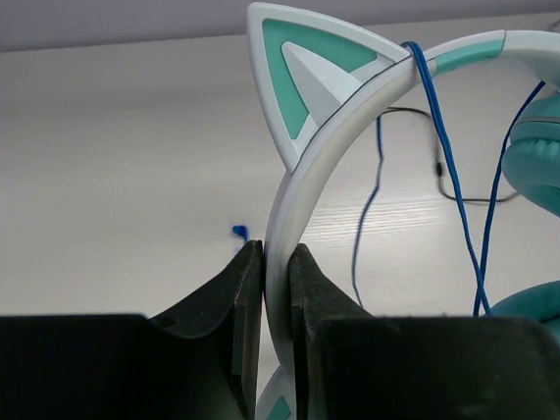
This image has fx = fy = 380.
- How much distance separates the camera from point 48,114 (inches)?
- 23.2 in
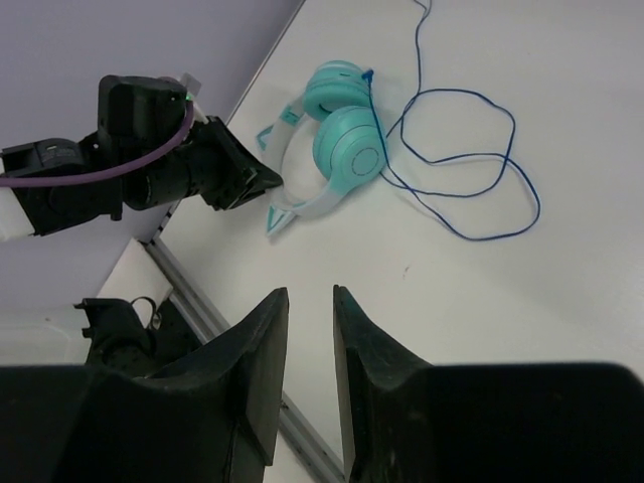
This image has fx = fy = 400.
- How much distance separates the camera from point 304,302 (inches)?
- 18.3 in
